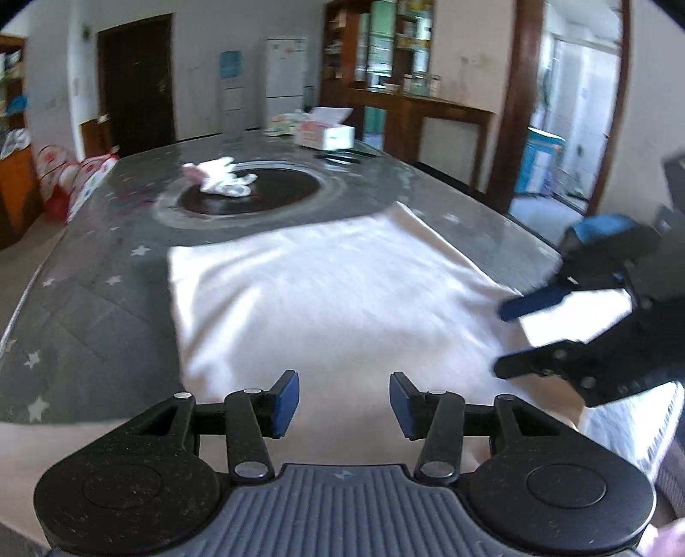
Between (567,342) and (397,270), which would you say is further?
(397,270)

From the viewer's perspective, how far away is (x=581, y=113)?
8.273 feet

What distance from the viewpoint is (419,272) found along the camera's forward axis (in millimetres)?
299

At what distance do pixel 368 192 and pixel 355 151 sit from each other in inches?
10.45

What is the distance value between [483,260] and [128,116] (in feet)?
15.403

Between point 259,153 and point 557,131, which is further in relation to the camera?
point 557,131

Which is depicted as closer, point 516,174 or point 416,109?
point 416,109

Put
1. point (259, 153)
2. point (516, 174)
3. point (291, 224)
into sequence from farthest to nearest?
1. point (516, 174)
2. point (259, 153)
3. point (291, 224)

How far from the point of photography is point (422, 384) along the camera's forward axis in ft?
0.652

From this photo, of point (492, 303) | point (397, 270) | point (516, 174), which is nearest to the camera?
point (492, 303)

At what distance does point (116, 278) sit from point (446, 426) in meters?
0.343

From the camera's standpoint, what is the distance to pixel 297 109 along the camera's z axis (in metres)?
3.542

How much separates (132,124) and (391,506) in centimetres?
480.3

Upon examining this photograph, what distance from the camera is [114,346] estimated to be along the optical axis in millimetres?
208

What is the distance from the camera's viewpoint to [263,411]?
97 millimetres

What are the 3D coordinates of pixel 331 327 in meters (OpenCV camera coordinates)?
(-0.010, 0.019, 0.235)

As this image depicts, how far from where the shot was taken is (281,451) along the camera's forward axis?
0.518ft

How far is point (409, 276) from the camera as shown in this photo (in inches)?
11.53

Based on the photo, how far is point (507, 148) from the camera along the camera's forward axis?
6.079 feet

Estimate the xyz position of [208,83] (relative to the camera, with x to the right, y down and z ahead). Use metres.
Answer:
(-1.794, -2.853, 3.169)

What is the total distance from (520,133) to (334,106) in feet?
8.891

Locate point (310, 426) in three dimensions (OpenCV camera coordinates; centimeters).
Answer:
(-2.0, 7.2, 17.1)

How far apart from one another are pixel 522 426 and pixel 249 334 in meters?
0.189
